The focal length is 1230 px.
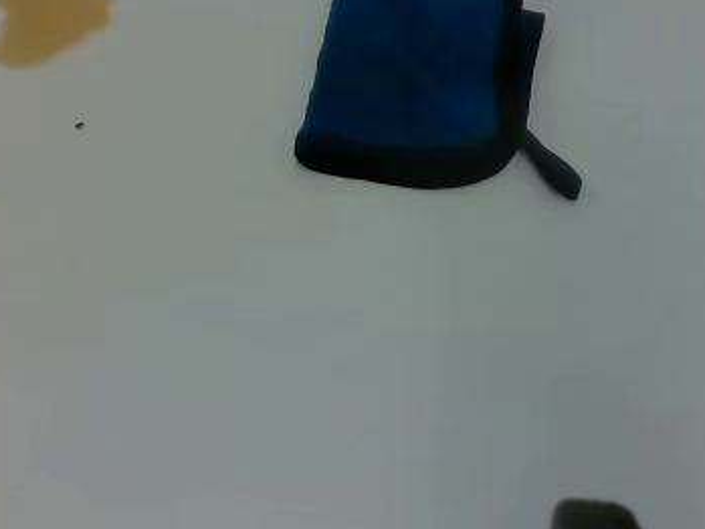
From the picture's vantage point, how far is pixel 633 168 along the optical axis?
0.577 metres

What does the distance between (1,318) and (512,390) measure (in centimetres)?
22.5

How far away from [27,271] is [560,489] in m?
0.253

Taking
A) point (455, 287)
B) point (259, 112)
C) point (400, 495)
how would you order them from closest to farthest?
point (400, 495)
point (455, 287)
point (259, 112)

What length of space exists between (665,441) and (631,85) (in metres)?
0.188

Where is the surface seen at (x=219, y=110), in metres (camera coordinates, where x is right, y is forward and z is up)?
(-0.065, 0.600, 0.076)

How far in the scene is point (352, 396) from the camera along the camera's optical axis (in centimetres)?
51.8

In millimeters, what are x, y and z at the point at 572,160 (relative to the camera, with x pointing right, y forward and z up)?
(104, 580, 49)

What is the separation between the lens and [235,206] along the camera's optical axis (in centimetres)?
57.0

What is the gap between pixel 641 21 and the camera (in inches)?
24.59

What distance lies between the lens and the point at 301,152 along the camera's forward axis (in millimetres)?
577

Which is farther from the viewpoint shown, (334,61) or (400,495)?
(334,61)

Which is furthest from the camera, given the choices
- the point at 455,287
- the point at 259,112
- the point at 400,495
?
the point at 259,112

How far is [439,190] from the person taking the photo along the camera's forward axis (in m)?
0.572

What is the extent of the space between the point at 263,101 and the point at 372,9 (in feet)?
0.233

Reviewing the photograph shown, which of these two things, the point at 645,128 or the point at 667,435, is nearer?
the point at 667,435

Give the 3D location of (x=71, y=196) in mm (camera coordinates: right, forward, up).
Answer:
(-131, 575, 32)

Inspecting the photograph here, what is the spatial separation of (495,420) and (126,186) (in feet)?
0.675

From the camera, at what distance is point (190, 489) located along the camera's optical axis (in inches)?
19.63

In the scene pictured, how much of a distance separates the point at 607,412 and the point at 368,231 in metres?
0.134

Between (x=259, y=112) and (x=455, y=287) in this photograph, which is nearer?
(x=455, y=287)

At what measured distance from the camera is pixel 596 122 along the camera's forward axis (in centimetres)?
59.2

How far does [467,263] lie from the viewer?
552 mm
